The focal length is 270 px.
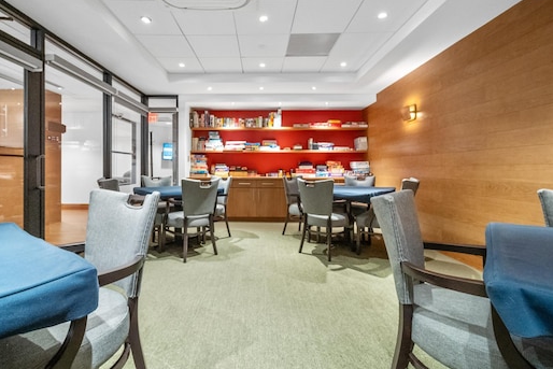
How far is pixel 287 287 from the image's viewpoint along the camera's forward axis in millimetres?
2627

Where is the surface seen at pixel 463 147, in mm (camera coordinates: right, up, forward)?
(2229, 458, 3377)

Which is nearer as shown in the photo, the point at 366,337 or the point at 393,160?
the point at 366,337

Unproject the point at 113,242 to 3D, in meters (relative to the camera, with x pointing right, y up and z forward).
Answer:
(-0.82, -0.29, 1.28)

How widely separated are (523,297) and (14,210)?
156 inches

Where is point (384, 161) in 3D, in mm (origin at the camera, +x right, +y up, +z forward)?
(2075, 464, 5349)

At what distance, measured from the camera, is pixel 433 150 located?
391 centimetres

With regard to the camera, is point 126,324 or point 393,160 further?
point 393,160

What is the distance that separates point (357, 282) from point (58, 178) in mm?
5989

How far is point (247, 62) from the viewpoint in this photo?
435 cm

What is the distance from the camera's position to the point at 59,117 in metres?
5.38

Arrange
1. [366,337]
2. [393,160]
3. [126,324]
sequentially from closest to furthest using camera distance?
[126,324] < [366,337] < [393,160]

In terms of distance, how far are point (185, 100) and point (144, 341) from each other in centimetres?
491

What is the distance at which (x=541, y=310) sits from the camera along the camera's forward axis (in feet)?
2.47

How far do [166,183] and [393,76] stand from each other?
14.6 feet

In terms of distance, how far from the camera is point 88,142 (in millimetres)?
6575

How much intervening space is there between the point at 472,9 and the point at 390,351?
3197mm

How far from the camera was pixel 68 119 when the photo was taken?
6413 millimetres

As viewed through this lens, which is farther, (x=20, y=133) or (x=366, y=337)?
(x=20, y=133)

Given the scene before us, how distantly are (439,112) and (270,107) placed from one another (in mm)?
3443

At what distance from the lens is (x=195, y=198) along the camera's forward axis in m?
3.22

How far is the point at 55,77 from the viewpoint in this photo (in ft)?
15.0

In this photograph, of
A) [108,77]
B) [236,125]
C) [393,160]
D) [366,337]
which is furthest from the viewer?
[236,125]
